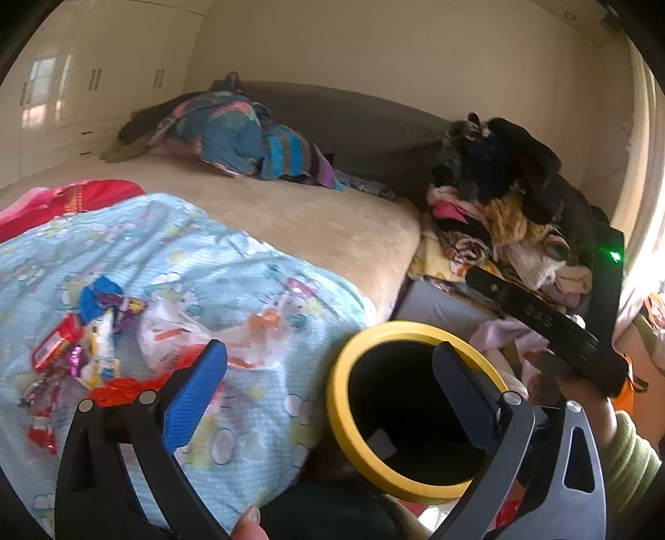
nearer item, pixel [222, 125] vs pixel [402, 344]: pixel [402, 344]
pixel [422, 258] depth (cm): 98.4
more distant of pixel [279, 325] / pixel [523, 137]: pixel [523, 137]
larger camera distance pixel [209, 77] or pixel [292, 66]: pixel [209, 77]
est. distance pixel [209, 77] to pixel [222, 125] (cm): 198.9
direct distance pixel [523, 137]–pixel [279, 325] (cm): 114.3
